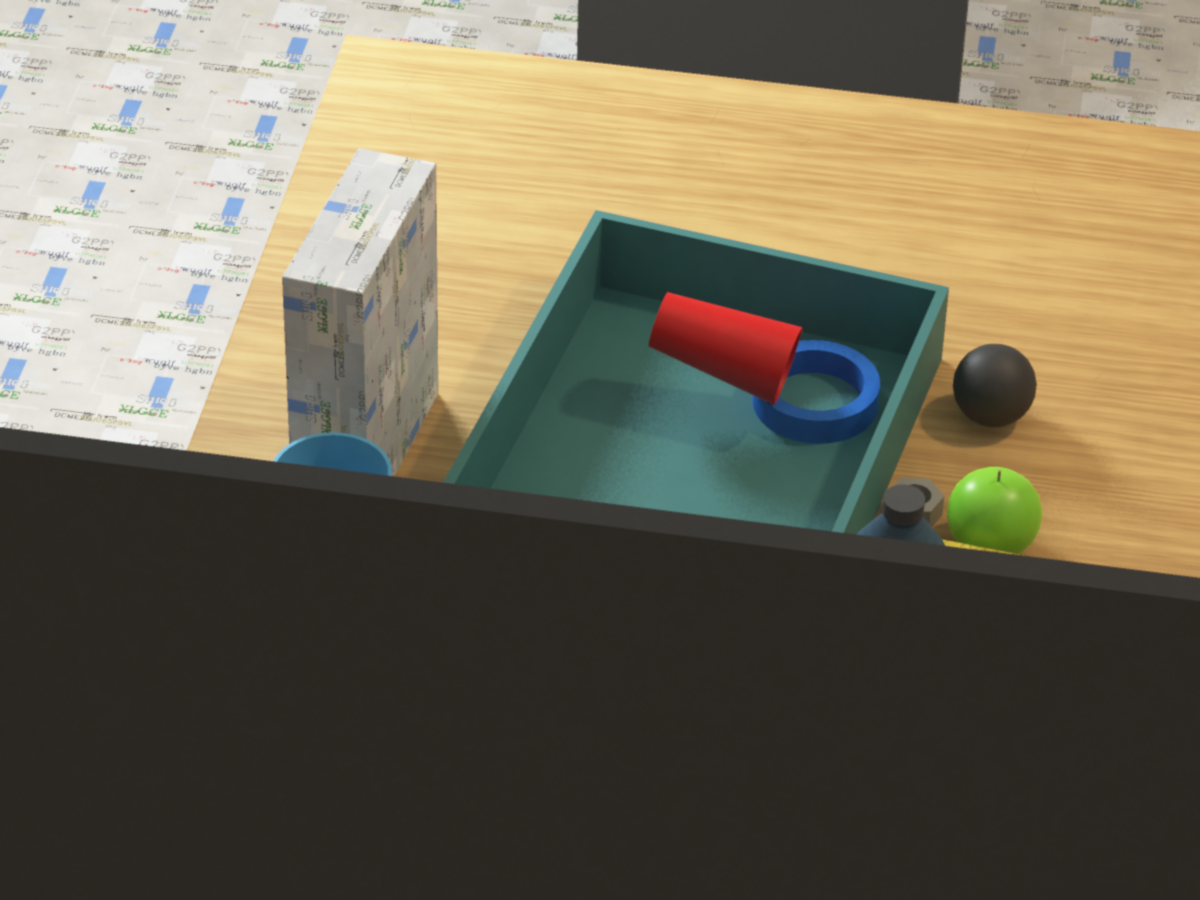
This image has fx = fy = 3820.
Report the depth value at the ball seen at (994, 385). Tell me briefly. Answer: Looks like 9.9 ft.
How far is the surface at (626, 801) from where the picture was taken? Tell me briefly. Answer: Its depth is about 7.8 ft.
From the camera, how far is the cup seen at (727, 344)? Tell me briefly. Answer: About 9.8 ft.
the camera and the surface at (529, 474) less than 6 ft apart? (Y/N) Answer: N.
The surface at (400, 254) is how far from the camera? Tell me briefly. Answer: It's about 9.4 ft away.
What's the distance to the box seen at (366, 307) from the camera position? Tell me briefly. Answer: That's 9.3 ft.
